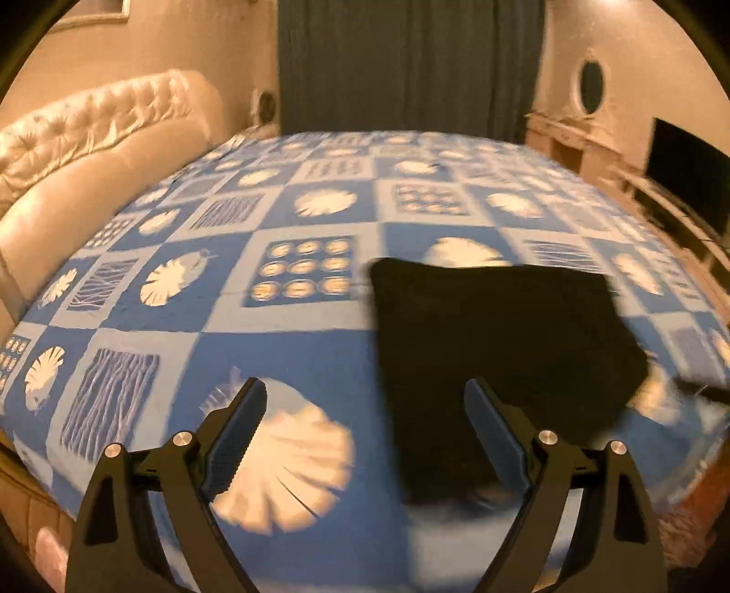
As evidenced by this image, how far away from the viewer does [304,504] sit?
0.531 ft

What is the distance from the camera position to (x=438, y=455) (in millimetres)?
171

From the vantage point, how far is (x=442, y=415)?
0.621 ft

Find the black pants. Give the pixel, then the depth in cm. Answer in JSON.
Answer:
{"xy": [497, 347], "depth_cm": 21.8}

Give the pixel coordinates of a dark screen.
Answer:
(685, 178)

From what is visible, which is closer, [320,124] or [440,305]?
[440,305]

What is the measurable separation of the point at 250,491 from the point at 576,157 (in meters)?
2.814

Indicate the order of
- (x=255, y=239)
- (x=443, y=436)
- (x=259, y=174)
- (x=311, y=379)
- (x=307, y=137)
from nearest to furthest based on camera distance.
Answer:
(x=443, y=436) → (x=311, y=379) → (x=255, y=239) → (x=259, y=174) → (x=307, y=137)

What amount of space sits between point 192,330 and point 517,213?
0.638 m

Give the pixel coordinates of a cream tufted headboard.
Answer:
(91, 151)

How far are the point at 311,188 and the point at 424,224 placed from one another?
310 mm

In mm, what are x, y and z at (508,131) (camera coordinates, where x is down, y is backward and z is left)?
(-1935, -2372, -1588)

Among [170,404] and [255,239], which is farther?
[255,239]

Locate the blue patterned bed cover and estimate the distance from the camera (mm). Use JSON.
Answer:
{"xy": [292, 329], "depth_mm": 293}

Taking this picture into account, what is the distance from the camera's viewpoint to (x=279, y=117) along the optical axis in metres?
2.286

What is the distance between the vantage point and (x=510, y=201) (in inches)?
22.80

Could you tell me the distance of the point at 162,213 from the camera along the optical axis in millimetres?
593

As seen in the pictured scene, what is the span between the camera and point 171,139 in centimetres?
86.5

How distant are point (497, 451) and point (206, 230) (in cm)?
58.5

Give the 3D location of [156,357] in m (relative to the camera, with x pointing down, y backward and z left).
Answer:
(0.061, -0.257, 0.246)

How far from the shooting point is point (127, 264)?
0.413m
